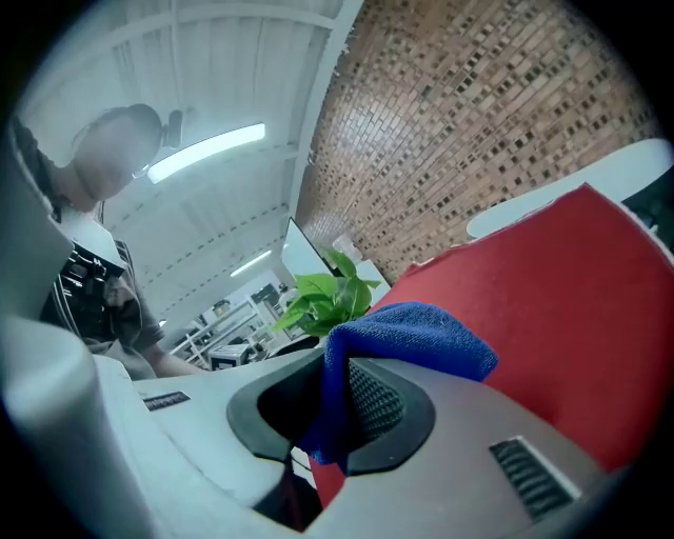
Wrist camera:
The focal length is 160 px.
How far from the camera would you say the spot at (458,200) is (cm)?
Roughly 104.3 cm
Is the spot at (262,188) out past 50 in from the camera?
Yep
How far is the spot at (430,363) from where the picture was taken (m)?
Roughly 0.087 m
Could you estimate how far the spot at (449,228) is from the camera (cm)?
Roughly 123.8 cm
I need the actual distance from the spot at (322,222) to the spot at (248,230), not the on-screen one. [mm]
Roughly 1836 mm
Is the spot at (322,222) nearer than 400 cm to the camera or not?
Yep
